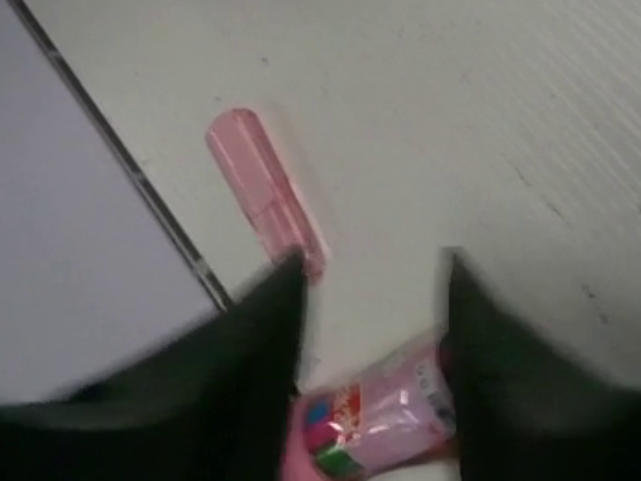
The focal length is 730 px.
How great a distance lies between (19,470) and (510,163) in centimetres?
24.1

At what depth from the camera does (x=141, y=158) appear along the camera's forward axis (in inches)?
15.51

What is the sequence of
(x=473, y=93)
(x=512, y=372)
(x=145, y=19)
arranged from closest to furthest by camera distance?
(x=512, y=372) < (x=473, y=93) < (x=145, y=19)

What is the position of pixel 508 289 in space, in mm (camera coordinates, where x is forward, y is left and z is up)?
(274, -73, -19)

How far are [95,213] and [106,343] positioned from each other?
7.5 centimetres

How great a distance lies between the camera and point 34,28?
1.432 feet

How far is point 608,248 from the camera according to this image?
247mm

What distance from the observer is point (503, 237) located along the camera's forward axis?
272 mm

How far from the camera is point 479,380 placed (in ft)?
0.278

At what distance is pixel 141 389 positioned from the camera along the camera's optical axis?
0.272 ft

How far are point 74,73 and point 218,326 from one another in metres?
0.353

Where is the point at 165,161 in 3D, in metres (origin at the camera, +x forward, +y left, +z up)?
(0.383, 0.079, 0.041)

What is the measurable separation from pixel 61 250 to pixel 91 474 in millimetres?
421

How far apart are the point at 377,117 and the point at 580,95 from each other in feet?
0.284

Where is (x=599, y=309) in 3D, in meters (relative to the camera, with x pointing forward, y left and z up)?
(0.253, -0.100, -0.025)

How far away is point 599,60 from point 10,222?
381 millimetres

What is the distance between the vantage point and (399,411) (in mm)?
260

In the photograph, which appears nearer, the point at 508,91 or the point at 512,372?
the point at 512,372

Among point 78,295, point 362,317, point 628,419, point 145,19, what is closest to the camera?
point 628,419

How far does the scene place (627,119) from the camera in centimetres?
23.5

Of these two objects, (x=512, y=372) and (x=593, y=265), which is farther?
(x=593, y=265)

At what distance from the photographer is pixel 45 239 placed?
1.502 feet

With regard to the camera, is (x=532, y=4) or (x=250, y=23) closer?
(x=532, y=4)
